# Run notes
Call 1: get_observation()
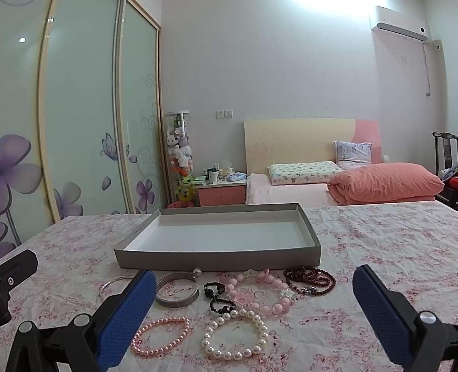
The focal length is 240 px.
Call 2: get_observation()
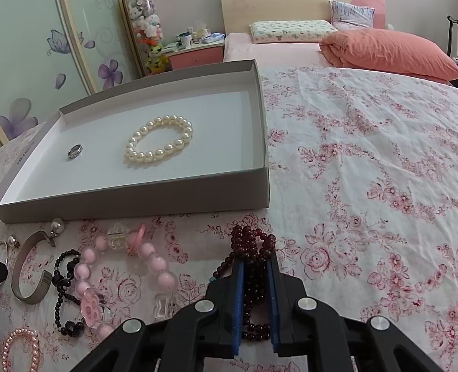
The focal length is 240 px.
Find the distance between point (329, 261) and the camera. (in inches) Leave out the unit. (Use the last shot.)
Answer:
4.7
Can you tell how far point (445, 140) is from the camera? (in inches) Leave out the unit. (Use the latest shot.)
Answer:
6.7
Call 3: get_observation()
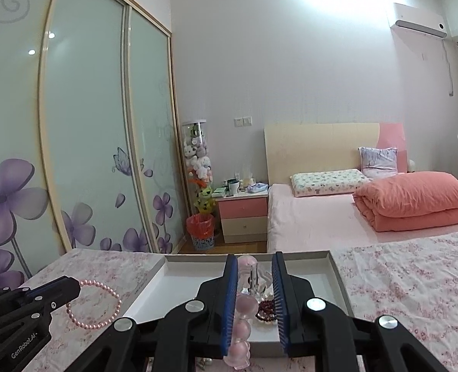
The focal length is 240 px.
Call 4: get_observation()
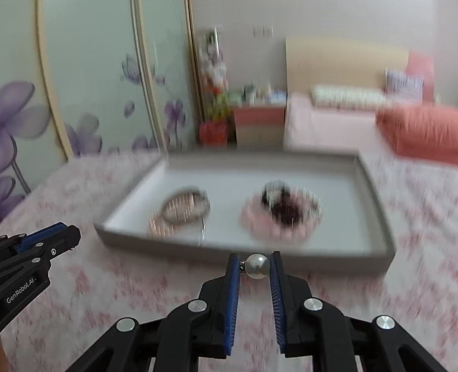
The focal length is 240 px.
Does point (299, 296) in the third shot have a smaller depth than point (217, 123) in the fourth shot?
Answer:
Yes.
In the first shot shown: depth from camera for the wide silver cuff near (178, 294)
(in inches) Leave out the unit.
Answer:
11.4
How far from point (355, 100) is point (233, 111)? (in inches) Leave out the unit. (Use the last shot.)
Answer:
41.8
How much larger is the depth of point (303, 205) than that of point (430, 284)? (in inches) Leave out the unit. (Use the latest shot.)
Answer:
4.4
